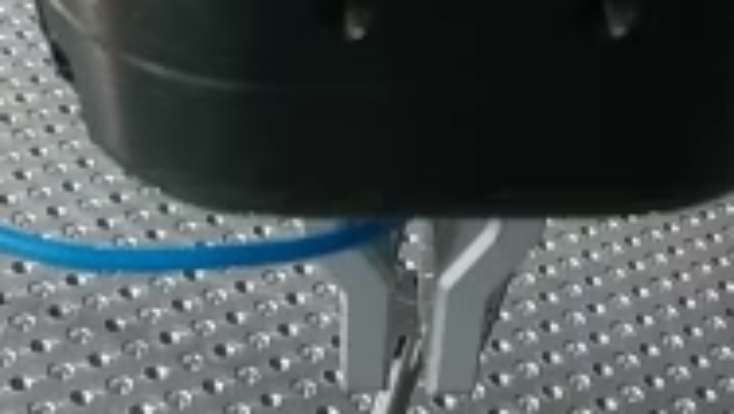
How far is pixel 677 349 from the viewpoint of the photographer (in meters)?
0.476

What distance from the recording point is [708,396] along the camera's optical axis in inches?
18.02

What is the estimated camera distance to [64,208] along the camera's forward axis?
0.466 metres

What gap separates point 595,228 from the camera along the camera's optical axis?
54.0cm

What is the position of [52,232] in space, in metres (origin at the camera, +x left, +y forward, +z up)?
(0.121, 0.452, -0.010)

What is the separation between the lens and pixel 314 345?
1.405 ft

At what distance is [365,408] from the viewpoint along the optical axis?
407mm

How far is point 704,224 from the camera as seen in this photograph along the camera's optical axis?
22.20 inches

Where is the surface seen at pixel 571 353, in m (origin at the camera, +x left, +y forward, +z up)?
(-0.079, 0.457, -0.056)

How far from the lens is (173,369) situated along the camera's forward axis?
0.402 meters

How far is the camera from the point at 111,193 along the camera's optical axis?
0.483 m
